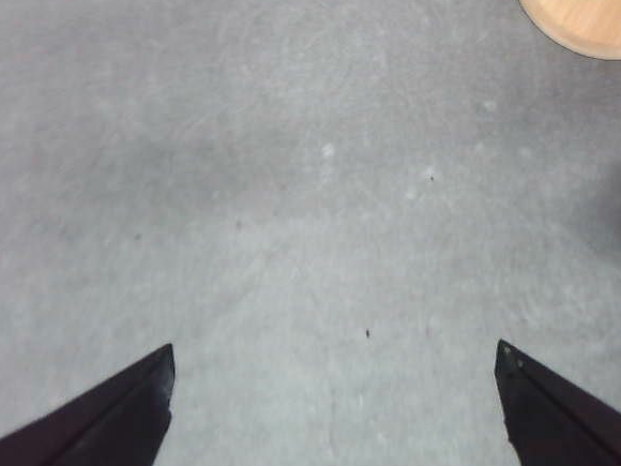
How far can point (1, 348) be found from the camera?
36.2 cm

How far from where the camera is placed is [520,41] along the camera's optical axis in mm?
364

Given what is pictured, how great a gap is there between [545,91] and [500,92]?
34mm

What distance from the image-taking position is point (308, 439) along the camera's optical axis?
13.67 inches

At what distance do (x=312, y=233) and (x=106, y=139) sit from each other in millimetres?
167

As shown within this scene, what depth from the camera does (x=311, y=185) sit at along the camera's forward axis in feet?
1.19

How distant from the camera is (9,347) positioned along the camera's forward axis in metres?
0.36

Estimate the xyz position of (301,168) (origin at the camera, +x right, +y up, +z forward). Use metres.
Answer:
(-0.007, 0.048, 0.364)

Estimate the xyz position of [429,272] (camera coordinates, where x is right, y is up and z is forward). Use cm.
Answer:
(8.8, -2.9, 35.4)

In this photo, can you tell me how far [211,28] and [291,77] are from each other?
0.07m

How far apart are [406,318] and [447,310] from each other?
30 mm

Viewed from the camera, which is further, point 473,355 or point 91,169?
point 91,169

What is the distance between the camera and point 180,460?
0.35 metres

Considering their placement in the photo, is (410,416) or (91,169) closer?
(410,416)

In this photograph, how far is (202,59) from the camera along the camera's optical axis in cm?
37.3

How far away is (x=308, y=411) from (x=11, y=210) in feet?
0.86

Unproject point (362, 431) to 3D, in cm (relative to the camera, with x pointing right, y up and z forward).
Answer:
(3.7, -14.2, 34.6)

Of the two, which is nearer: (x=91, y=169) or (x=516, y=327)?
(x=516, y=327)

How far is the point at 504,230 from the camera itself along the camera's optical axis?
35.4 cm

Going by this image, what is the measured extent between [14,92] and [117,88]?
0.08 metres

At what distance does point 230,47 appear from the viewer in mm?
373
